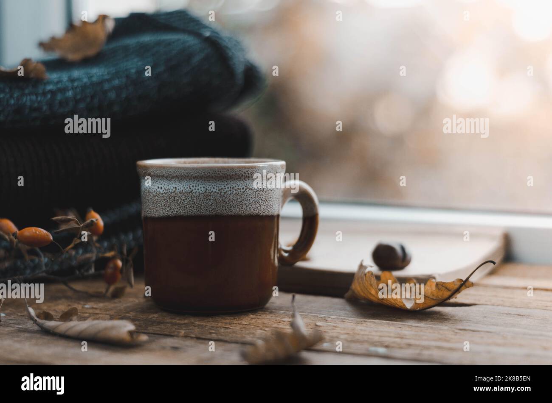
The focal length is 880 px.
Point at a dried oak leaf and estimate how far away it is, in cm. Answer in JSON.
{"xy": [430, 289], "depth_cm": 51.1}
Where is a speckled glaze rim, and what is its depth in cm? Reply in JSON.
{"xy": [209, 162], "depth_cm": 55.4}
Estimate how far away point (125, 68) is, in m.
0.599
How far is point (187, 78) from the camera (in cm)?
61.7
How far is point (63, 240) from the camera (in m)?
0.584
